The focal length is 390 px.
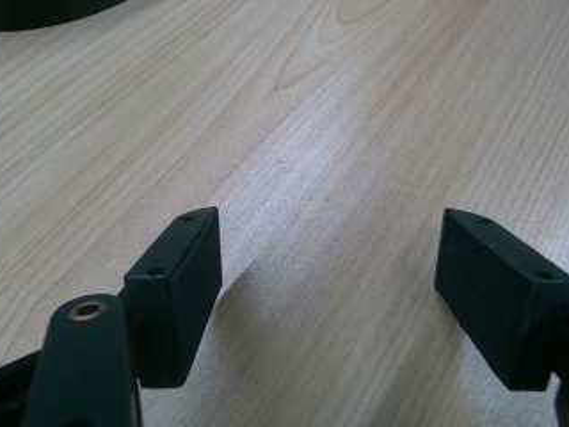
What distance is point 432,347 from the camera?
0.327ft

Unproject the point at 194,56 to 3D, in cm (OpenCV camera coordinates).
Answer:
(-3.7, -6.6, 16.1)

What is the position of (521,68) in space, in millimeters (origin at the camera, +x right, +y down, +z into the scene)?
(90, -55, 144)

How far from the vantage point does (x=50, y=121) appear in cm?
14.9

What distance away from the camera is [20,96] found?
157mm

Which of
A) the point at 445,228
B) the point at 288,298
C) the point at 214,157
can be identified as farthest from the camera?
the point at 214,157

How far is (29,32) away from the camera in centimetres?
17.7

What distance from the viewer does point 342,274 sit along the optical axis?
4.37 inches

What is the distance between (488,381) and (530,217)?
0.051 metres

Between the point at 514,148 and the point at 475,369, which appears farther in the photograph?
the point at 514,148

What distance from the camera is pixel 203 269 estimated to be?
0.084 m

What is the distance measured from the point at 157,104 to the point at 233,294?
83mm

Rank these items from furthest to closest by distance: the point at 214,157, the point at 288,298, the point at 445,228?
1. the point at 214,157
2. the point at 288,298
3. the point at 445,228

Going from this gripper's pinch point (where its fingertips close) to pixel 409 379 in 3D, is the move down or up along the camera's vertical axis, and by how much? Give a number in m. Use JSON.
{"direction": "down", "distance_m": 0.034}

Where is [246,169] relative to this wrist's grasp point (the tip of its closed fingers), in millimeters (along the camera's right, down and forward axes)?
(-25, -22, 18)

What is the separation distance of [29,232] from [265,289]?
0.264 feet

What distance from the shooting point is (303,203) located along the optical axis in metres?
0.123

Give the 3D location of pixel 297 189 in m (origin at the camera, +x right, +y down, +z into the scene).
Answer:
(0.004, -0.008, 0.126)

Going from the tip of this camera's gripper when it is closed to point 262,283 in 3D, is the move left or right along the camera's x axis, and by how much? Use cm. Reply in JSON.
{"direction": "left", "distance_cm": 1.9}

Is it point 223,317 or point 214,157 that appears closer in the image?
point 223,317

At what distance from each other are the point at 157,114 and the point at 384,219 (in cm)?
9.3

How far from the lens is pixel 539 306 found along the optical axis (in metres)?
0.064

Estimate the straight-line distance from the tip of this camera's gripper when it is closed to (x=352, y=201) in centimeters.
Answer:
1.7

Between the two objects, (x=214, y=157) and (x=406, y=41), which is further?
(x=406, y=41)

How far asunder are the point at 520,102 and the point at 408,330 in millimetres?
94

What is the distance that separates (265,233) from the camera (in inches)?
4.69

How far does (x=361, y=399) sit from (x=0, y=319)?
10.4cm
